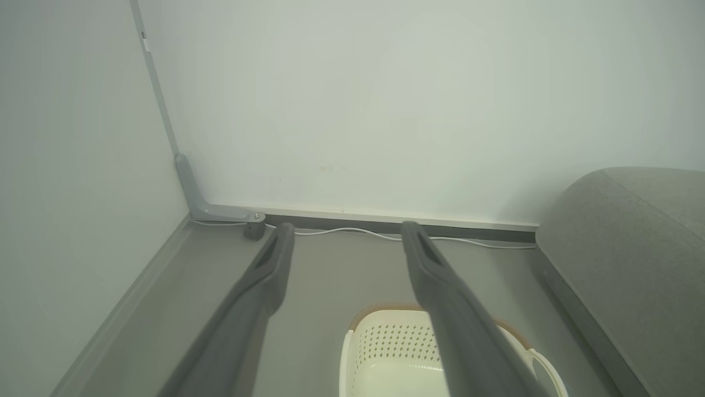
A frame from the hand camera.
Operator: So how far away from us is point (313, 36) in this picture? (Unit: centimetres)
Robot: It's 54.1 centimetres away.
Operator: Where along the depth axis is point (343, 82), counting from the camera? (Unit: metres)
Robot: About 0.592 metres from the camera.
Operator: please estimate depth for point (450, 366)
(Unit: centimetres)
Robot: Roughly 6.2 centimetres.
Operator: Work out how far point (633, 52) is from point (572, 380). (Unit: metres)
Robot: They're about 0.677 metres apart.
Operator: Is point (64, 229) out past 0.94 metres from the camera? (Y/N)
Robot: N
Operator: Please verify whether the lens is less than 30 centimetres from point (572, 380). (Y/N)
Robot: N
